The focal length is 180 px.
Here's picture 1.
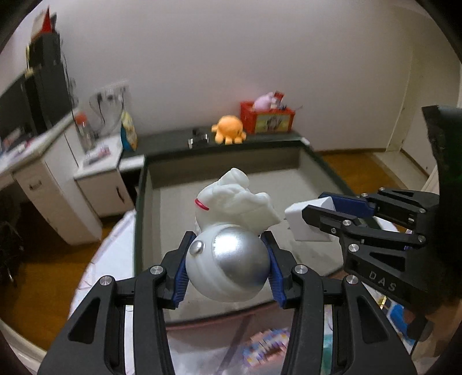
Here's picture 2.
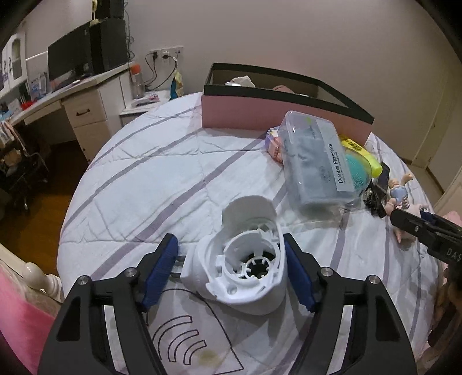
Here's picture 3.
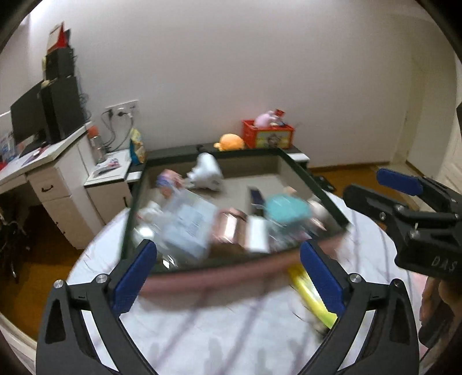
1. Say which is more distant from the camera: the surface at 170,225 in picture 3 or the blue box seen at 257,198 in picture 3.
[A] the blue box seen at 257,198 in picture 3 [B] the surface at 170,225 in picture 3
[A]
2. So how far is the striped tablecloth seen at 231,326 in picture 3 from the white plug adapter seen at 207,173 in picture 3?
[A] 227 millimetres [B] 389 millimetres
[A]
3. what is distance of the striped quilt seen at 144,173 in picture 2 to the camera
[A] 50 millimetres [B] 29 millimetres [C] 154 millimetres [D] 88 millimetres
[C]
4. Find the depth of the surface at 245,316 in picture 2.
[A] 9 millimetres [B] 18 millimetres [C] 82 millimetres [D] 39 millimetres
[C]
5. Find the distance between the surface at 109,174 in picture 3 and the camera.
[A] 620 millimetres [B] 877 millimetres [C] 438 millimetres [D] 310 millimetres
[B]
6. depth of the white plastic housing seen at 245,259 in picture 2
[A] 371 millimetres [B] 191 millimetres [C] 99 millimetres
[C]
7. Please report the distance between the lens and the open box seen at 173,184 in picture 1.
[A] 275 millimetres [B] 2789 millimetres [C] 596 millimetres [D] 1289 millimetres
[A]
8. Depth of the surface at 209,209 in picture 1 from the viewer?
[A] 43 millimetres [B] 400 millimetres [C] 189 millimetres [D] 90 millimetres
[D]
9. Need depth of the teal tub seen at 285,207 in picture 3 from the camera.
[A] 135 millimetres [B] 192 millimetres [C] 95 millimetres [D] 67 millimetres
[B]
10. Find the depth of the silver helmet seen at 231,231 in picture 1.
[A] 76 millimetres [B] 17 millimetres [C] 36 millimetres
[A]
